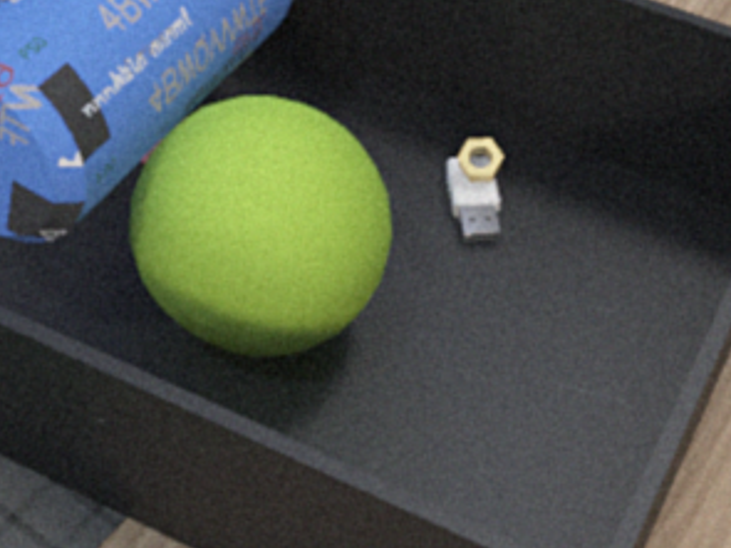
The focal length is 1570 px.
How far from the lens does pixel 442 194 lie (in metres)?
0.536

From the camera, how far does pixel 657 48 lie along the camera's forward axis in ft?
1.643

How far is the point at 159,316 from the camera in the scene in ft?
1.640

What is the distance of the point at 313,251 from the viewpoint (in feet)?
1.441

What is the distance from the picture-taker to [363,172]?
454mm
